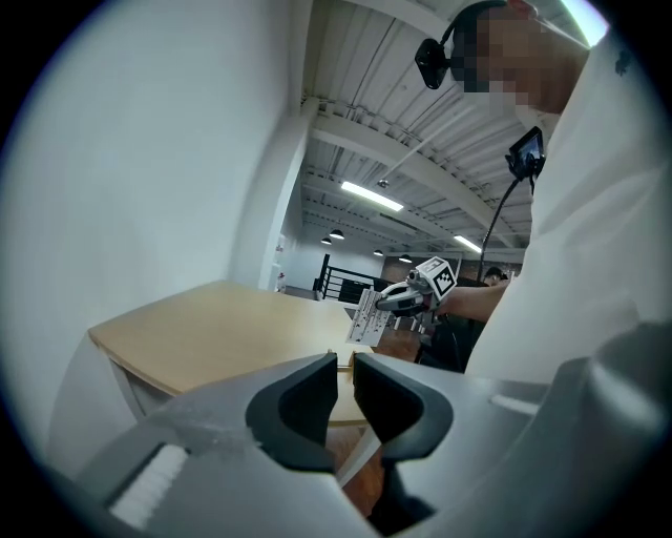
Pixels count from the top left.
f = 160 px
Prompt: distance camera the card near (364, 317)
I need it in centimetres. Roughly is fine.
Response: It's roughly 37 centimetres from the lens.

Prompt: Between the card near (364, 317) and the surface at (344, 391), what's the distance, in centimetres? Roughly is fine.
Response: Straight line: 23 centimetres.

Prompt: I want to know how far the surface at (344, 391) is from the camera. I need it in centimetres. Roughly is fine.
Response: Looks like 39 centimetres.

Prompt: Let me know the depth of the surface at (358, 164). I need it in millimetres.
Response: 2644 millimetres.

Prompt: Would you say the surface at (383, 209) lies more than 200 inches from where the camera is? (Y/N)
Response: N

